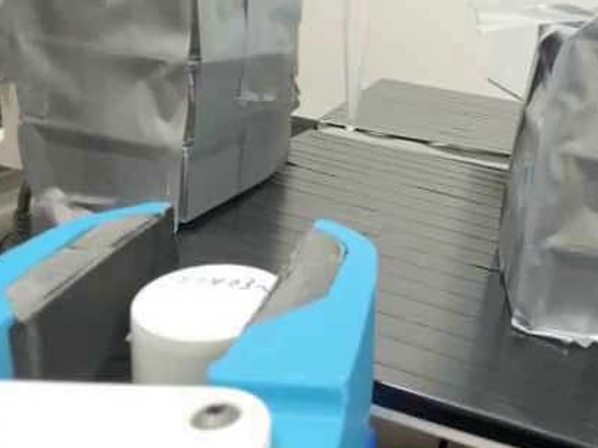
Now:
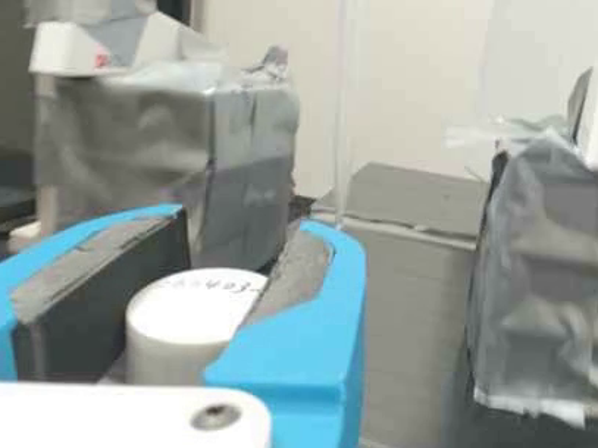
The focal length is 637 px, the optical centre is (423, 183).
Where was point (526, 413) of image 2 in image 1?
[574, 341]
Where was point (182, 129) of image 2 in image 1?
[158, 8]
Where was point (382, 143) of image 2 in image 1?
[394, 61]
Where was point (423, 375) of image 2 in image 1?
[451, 302]
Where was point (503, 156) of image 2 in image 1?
[552, 40]
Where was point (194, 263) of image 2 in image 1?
[181, 172]
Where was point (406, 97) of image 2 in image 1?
[419, 11]
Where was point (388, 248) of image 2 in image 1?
[404, 165]
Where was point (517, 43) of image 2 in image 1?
out of view
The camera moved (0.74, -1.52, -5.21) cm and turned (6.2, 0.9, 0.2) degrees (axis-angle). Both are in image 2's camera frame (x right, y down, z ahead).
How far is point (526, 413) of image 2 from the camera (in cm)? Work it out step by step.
In image 1: (574, 341)
Lens distortion: small
Without the rotation = (574, 341) rotated by (-6.2, -0.9, -0.2) degrees = (569, 415)
Parallax in x = 569 − 526 = 43 px
Pixels from centre = 569 − 423 = 146 px
Depth = (focal length × move right − pixels from centre × move ahead) / parallax = (637 × 0.74 − 146 × (-5.21)) / 43 = (471.38 − (-760.66)) / 43 = 1232.04 / 43 = 28.7 cm
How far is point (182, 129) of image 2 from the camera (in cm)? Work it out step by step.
In image 1: (158, 8)
Lens distortion: small
Without the rotation = (158, 8) rotated by (-6.2, -0.9, -0.2) degrees = (152, 80)
Parallax in y = 80 − 129 = -49 px
Pixels from centre = 80 − 183 = -103 px
Depth = (focal length × move down − pixels from centre × move ahead) / parallax = (637 × (-1.52) − (-103) × (-5.21)) / (-49) = (-968.24 − 536.63) / (-49) = -1504.87 / (-49) = 30.7 cm
